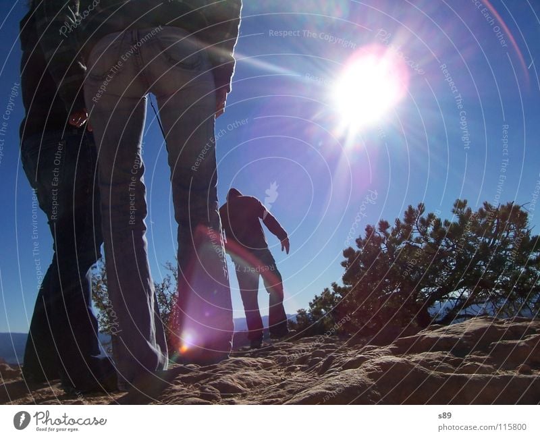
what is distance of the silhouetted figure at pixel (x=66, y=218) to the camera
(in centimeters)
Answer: 154
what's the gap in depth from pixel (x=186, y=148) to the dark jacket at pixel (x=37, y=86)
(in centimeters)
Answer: 23
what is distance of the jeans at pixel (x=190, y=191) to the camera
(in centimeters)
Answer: 144
